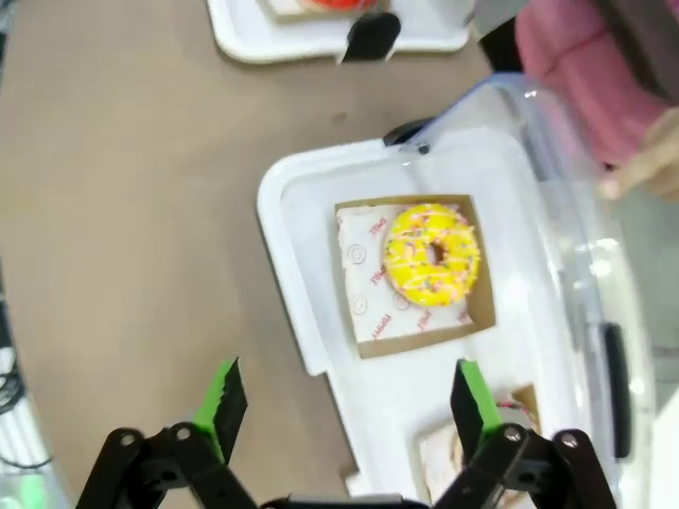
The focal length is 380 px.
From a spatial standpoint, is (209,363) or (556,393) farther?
(556,393)

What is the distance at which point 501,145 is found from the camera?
1.321ft

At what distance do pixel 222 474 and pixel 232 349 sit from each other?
0.782 ft

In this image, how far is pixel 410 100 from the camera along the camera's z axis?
1.287ft

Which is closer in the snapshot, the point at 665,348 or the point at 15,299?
the point at 15,299

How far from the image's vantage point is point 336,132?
361mm

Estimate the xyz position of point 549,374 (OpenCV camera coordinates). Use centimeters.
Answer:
(24.4, 13.1, 39.0)

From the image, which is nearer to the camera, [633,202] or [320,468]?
[320,468]

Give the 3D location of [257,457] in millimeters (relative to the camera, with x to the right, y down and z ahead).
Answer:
(-71, 168, 297)

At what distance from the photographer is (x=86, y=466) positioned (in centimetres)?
25.1

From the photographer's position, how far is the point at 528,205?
1.344 ft

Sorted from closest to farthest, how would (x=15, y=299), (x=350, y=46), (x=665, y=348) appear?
(x=15, y=299) < (x=350, y=46) < (x=665, y=348)

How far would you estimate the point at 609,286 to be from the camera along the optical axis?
186 millimetres

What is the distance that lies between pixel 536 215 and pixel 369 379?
0.880 ft

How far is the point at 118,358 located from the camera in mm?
276

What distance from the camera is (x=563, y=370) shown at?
39.8 centimetres

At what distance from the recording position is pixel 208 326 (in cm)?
30.2

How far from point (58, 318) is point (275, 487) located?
239 mm

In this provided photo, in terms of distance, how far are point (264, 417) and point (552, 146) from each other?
11.64 inches

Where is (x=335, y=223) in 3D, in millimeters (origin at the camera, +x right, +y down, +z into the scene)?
(-4, -35, 336)

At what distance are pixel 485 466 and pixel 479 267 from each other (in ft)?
0.974

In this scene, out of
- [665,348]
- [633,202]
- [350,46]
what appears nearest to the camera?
[350,46]

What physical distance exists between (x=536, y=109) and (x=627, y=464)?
243mm
